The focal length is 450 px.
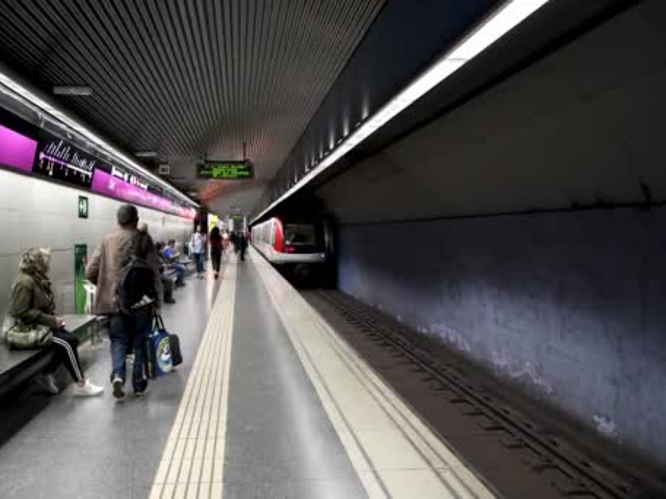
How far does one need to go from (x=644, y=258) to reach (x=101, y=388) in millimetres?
4696

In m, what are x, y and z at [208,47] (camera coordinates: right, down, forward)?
(-1.35, -2.18, 4.78)

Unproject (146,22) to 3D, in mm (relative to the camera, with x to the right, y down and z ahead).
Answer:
(-1727, -2101, 4056)

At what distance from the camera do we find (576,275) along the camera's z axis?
4.92m

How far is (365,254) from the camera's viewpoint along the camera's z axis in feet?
43.1

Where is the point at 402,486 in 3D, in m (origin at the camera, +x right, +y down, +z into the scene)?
(0.35, 1.22, 2.35)

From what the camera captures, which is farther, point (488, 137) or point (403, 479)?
point (488, 137)

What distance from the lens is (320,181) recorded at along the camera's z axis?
12672 millimetres

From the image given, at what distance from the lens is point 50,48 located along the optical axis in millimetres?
4256

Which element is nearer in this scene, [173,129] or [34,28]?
[34,28]

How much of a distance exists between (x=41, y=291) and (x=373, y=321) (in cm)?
800

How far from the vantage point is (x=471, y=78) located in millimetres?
4377

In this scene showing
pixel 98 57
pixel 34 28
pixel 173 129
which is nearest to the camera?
pixel 34 28

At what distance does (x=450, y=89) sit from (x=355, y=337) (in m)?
5.83

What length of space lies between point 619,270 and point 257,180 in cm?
1390

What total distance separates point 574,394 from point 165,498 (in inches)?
169

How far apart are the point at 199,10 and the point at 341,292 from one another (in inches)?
498

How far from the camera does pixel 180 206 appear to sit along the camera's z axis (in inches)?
651

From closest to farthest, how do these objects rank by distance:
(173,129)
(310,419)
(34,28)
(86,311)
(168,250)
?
(310,419)
(34,28)
(86,311)
(173,129)
(168,250)

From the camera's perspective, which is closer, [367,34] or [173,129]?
[367,34]

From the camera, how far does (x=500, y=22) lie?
8.75ft

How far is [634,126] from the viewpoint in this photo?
367 centimetres

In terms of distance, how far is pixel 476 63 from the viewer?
396 centimetres
